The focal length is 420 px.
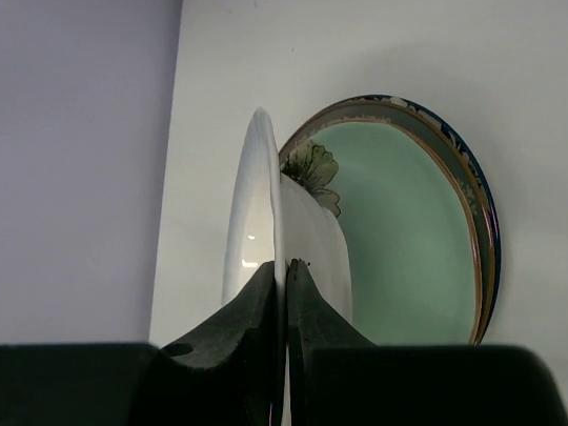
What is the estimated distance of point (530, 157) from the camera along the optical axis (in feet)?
0.697

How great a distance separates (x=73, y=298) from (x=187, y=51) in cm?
36.1

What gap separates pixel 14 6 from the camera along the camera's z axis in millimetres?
472

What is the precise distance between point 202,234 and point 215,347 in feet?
1.348

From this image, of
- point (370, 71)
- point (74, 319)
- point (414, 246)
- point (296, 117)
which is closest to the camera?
point (414, 246)

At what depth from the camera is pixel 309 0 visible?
0.360 meters

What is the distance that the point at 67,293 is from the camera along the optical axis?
0.557 metres

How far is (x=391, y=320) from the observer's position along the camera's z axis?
0.818 feet

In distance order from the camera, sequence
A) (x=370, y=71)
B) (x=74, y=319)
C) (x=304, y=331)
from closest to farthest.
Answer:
(x=304, y=331), (x=370, y=71), (x=74, y=319)

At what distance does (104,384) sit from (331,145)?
0.263 m

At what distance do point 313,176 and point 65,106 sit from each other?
0.380m

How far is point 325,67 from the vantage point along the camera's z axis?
340mm

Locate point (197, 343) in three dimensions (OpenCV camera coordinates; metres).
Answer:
(-0.016, 0.025, 0.079)

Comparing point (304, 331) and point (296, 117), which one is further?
point (296, 117)

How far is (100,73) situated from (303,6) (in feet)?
0.988

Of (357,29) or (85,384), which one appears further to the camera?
(357,29)

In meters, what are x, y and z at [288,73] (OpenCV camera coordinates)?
(0.004, -0.126, 0.377)

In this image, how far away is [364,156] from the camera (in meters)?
0.267

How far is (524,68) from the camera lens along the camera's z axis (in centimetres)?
21.8

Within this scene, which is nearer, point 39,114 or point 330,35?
point 330,35

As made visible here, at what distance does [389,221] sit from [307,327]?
0.180 meters

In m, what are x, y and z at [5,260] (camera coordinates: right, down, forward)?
(-0.336, 0.057, 0.509)

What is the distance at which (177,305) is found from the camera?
52.2 centimetres
